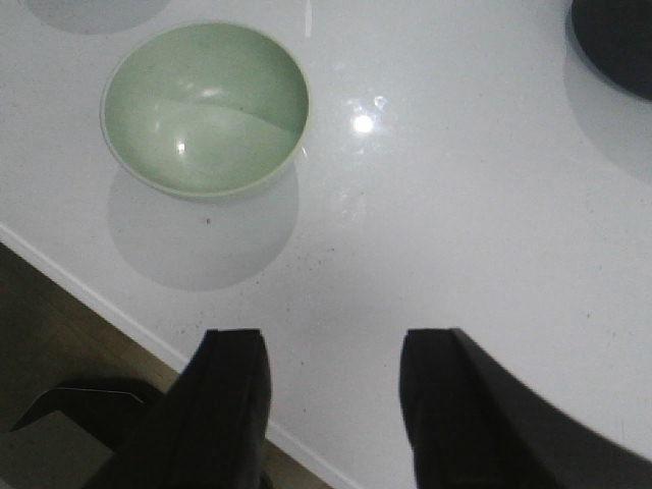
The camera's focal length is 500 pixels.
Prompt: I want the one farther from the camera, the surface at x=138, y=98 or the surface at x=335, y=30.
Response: surface at x=335, y=30

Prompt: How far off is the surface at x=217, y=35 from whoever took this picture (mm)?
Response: 344

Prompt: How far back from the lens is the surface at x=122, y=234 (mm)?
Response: 353

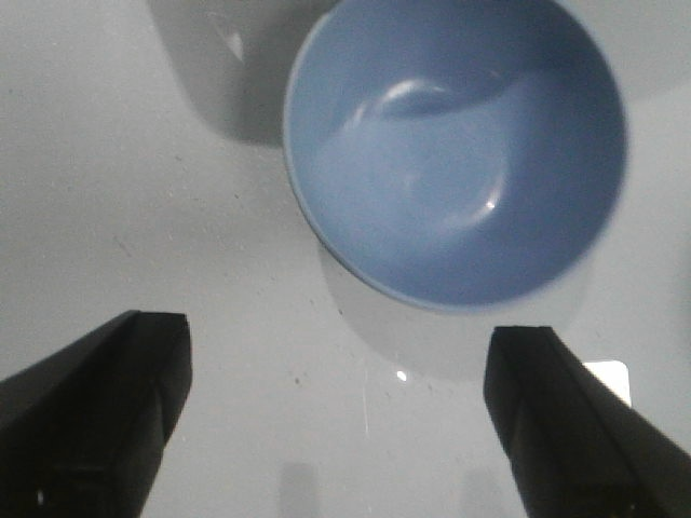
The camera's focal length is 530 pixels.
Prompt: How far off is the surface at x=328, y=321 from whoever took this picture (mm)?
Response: 252

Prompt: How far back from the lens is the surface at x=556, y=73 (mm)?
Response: 229

